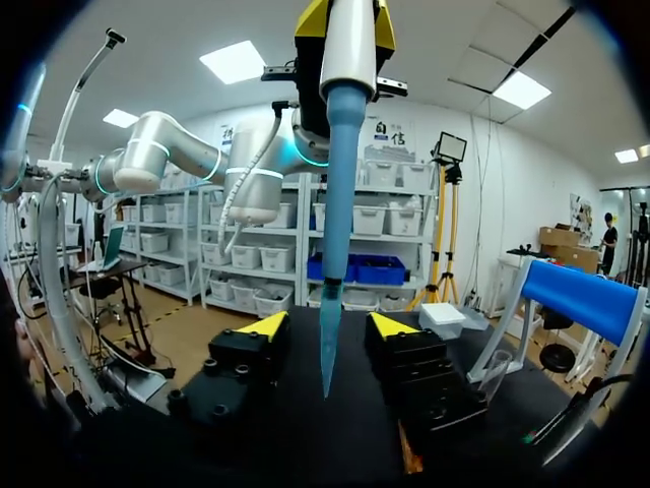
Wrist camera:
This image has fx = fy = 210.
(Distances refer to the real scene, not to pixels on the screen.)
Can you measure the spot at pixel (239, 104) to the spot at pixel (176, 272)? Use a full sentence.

Measured point to point, the spot at pixel (239, 104) and the spot at pixel (176, 272) are 2.47 metres apart.

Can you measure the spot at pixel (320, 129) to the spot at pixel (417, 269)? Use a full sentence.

Measured point to point, the spot at pixel (320, 129) and the spot at pixel (417, 269) are 2.26 metres apart.

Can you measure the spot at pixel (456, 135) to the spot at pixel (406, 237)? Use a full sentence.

Measured point to point, the spot at pixel (456, 135) and the spot at pixel (406, 237) are 1.63 metres apart.

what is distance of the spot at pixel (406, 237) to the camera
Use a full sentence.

Relative to the camera, the spot at pixel (406, 237) sits at a depth of 1.73 metres.

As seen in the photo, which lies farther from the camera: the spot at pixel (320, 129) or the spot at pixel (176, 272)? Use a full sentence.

Of the two, the spot at pixel (320, 129) and the spot at pixel (176, 272), the farther is the spot at pixel (176, 272).

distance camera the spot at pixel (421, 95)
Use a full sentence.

The spot at pixel (421, 95) lies at roughly 1.98 metres from the camera.

